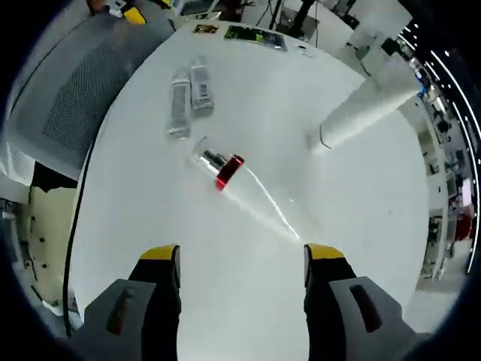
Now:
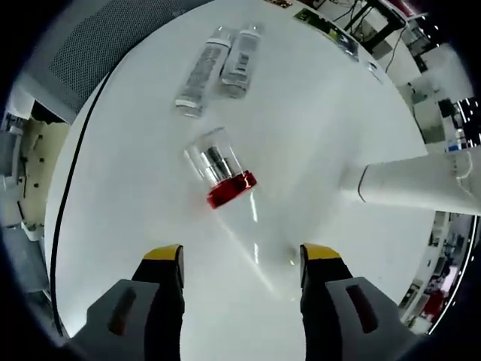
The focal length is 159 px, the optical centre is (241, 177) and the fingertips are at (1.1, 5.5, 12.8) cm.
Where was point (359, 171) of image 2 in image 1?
[317, 130]
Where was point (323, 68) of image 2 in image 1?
[262, 69]
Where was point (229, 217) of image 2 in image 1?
[236, 190]
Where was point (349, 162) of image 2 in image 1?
[309, 129]
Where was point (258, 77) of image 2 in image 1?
[218, 95]
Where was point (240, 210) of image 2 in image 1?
[243, 181]
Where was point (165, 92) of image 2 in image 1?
[154, 128]
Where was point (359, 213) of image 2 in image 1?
[334, 160]
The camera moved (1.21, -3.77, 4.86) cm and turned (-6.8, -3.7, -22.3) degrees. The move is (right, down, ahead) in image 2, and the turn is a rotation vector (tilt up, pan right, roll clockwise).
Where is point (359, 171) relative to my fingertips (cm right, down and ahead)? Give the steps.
In image 1: (317, 130)
Lens distortion: too large to triangulate
Depth by eye ≈ 14.3 cm
Right of the camera ≈ 13.2 cm
Down from the camera ≈ -0.6 cm
From the fingertips = (right, down, depth) − fingertips = (13.2, -0.6, 14.3) − (1.1, 5.5, 12.8) = (12.1, -6.1, 1.5) cm
Between the fingers? no
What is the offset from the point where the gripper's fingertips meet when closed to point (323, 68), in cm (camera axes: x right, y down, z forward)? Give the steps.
In image 1: (262, 69)
Lens distortion: too large to triangulate
Depth by eye ≈ 17.6 cm
Right of the camera ≈ 12.4 cm
Down from the camera ≈ -16.5 cm
From the fingertips = (right, down, depth) − fingertips = (12.4, -16.5, 17.6) − (1.1, 5.5, 12.8) = (11.3, -22.0, 4.8) cm
Between the fingers? no
